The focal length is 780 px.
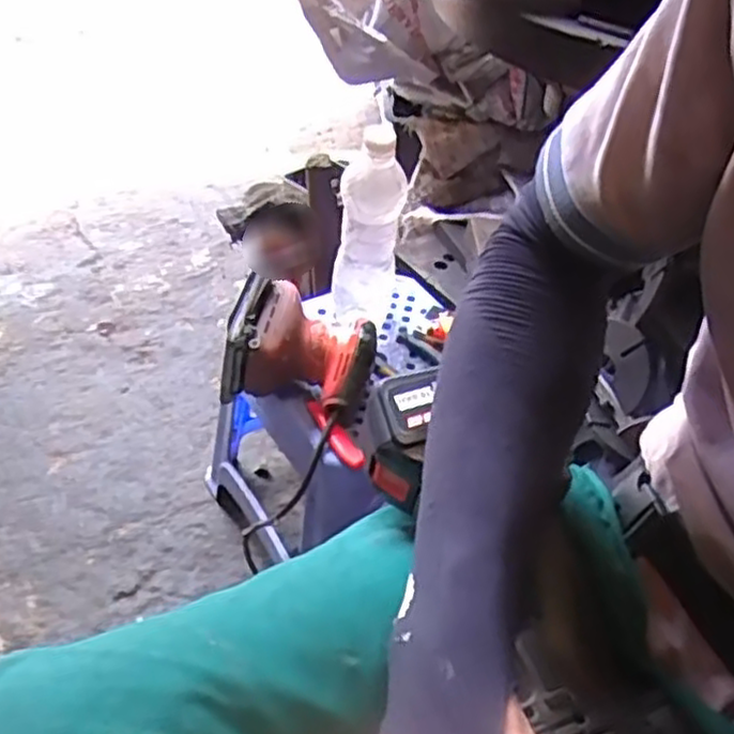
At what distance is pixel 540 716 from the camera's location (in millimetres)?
379

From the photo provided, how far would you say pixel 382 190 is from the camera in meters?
0.69

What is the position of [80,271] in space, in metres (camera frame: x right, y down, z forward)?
(-0.447, -0.150, 1.217)

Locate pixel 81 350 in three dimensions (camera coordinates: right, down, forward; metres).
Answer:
(-0.407, -0.025, 1.118)

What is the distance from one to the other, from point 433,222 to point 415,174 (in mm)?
90

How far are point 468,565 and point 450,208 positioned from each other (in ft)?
2.98

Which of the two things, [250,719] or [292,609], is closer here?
[250,719]

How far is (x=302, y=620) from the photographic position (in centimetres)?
36.9

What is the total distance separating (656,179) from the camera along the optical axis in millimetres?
321

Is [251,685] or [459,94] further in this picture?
[459,94]

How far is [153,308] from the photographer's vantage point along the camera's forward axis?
117.6cm

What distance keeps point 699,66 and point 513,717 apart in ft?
0.81

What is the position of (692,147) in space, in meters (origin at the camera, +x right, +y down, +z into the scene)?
(0.131, -0.088, 0.307)

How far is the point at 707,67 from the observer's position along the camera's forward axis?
28.4 cm

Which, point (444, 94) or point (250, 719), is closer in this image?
point (250, 719)

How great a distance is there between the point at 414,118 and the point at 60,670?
104.6 centimetres

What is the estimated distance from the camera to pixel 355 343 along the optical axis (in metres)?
0.70

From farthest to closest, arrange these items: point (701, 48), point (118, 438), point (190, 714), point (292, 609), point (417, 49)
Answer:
point (417, 49) → point (118, 438) → point (292, 609) → point (190, 714) → point (701, 48)

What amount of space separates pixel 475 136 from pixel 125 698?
100.6 centimetres

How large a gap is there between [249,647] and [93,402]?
76.7 cm

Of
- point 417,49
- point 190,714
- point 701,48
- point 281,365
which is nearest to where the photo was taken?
point 701,48

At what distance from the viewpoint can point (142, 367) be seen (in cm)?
109.3

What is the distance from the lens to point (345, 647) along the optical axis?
36.2 centimetres
